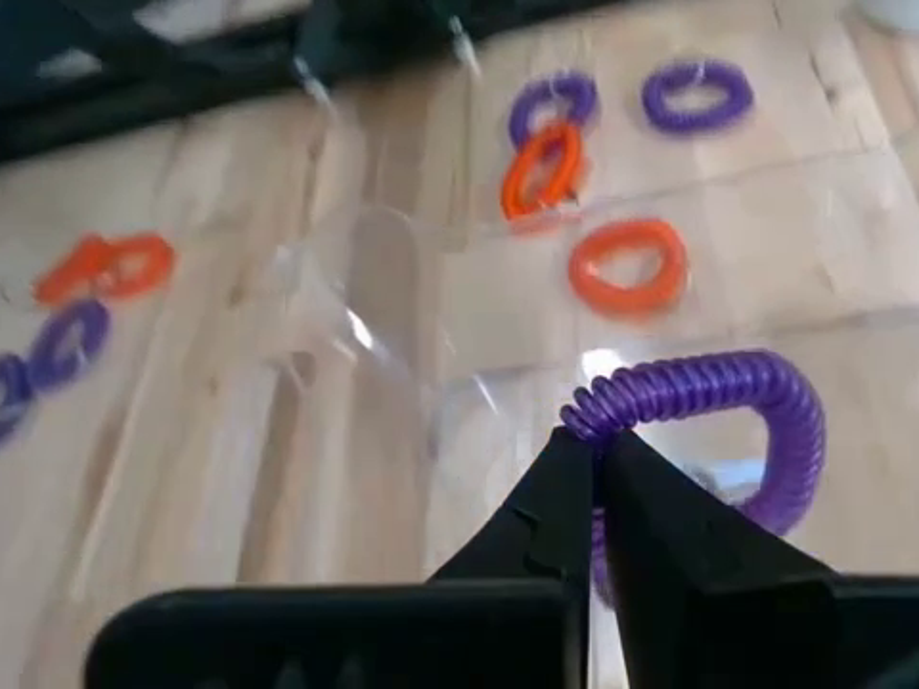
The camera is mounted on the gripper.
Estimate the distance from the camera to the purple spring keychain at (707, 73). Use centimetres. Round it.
~34cm
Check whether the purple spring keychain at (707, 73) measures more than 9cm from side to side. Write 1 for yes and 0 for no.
0
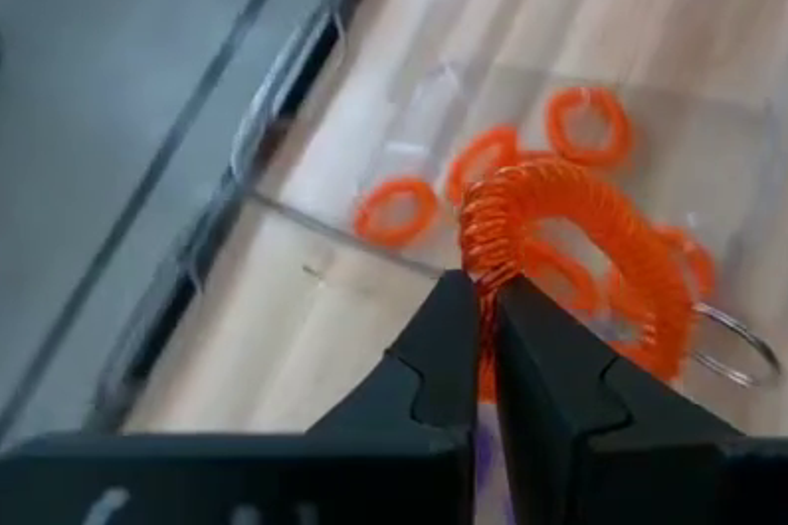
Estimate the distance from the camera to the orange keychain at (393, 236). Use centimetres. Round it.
~41cm
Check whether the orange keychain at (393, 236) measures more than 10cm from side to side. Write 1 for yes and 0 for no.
0
